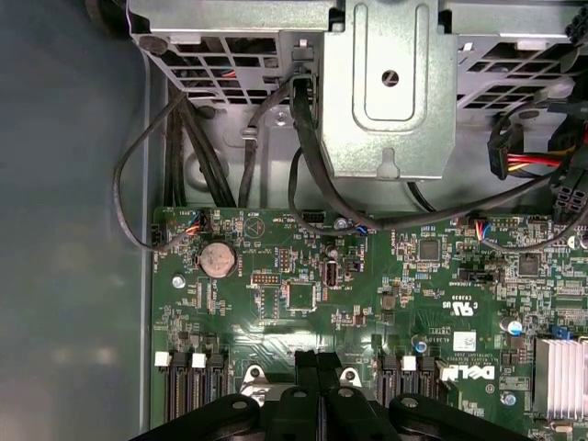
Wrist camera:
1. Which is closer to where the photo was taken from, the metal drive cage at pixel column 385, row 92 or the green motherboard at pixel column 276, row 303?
The metal drive cage
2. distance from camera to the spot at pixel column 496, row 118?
8.9 inches
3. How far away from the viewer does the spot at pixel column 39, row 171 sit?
4.9 inches
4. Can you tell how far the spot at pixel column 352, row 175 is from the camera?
5.2 inches
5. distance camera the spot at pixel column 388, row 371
7.8 inches
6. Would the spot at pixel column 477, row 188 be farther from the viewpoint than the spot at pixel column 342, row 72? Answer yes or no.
Yes
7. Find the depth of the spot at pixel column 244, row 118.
9.0 inches
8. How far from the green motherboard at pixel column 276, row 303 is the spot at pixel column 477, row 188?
5.6 inches
